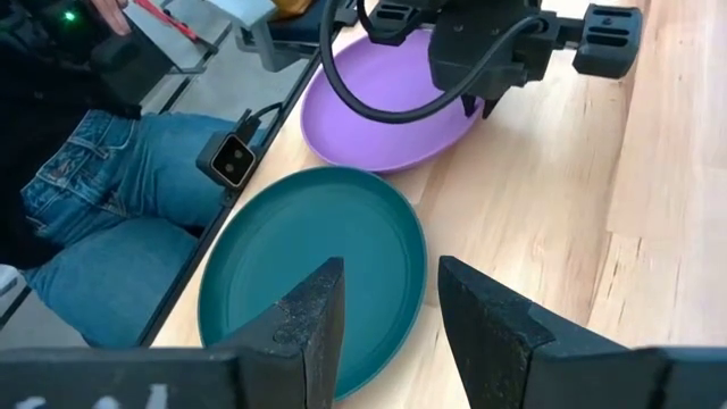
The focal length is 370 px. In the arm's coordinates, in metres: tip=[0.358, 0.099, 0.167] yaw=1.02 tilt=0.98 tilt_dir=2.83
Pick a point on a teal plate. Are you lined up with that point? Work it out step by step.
Teal plate: pixel (332, 211)
Where the gripper would land if it went straight down: (460, 368)
Error right in the image ≈ -0.096 m
Error up in the image ≈ 0.137 m
Image right, in the arm's axes = (cos(yaw), sin(yaw)) = (cos(1.02), sin(1.02)) = (0.523, 0.852)
Image up, in the arm's axes = (-sin(yaw), cos(yaw)) = (-0.852, 0.523)
Move = error right × image right + error up × image up = -0.096 × (0.523, 0.852) + 0.137 × (-0.852, 0.523) = (-0.167, -0.010) m
Target = tip + move = (0.358, 0.099) + (-0.167, -0.010) = (0.191, 0.089) m
Distance to move = √((-0.167)² + (-0.010)²) = 0.167 m
Lined up (within 0.02 m)? 0.167 ≥ 0.02, so no
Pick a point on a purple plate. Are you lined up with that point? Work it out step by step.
Purple plate: pixel (384, 72)
Where the gripper would land if it went straight down: (460, 368)
Error right in the image ≈ -0.040 m
Error up in the image ≈ 0.312 m
Image right, in the arm's axes = (cos(yaw), sin(yaw)) = (cos(1.02), sin(1.02)) = (0.523, 0.852)
Image up, in the arm's axes = (-sin(yaw), cos(yaw)) = (-0.852, 0.523)
Move = error right × image right + error up × image up = -0.040 × (0.523, 0.852) + 0.312 × (-0.852, 0.523) = (-0.287, 0.129) m
Target = tip + move = (0.358, 0.099) + (-0.287, 0.129) = (0.071, 0.228) m
Distance to move = √((-0.287)² + 0.129²) = 0.315 m
Lined up (within 0.02 m)? 0.315 ≥ 0.02, so no
